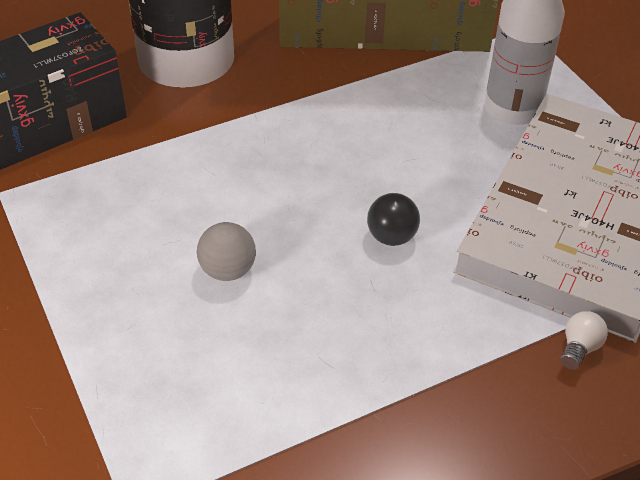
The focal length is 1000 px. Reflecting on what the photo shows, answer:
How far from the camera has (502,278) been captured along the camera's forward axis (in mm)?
721

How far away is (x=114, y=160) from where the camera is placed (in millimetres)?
815

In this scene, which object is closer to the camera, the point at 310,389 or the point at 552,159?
the point at 310,389

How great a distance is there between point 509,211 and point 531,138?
0.087 m

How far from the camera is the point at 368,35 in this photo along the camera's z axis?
908mm

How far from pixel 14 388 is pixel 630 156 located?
496 millimetres

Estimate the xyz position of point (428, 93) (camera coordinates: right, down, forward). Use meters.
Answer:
(0.096, -0.129, 0.878)

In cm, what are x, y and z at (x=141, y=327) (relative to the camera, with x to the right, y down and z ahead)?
(-12.6, 6.2, 70.1)

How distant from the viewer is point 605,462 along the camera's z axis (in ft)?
2.088

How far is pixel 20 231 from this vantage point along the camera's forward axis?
2.497 feet

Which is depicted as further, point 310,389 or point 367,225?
point 367,225

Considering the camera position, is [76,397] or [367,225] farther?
[367,225]

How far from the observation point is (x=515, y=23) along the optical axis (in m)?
0.782

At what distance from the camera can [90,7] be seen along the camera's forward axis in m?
0.962

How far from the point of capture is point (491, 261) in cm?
71.4

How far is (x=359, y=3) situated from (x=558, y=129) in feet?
0.694

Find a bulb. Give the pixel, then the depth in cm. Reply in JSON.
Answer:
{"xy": [583, 338], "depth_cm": 67.4}

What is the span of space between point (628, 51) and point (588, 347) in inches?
14.52
